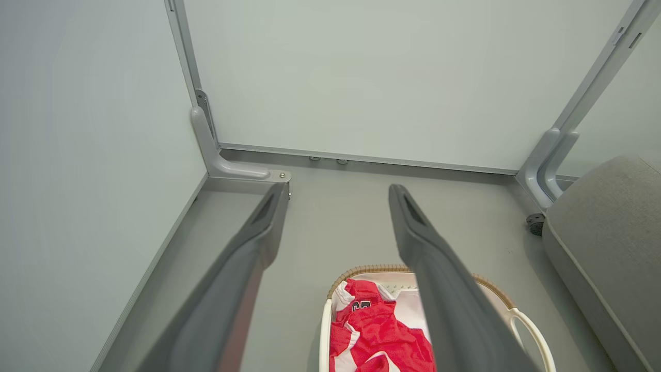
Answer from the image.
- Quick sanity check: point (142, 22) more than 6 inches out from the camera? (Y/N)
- Y
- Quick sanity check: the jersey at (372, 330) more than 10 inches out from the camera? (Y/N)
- Y
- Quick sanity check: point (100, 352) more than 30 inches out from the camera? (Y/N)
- N
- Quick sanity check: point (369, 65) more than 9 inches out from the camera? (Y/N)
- Y
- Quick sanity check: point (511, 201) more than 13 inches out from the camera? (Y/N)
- Y
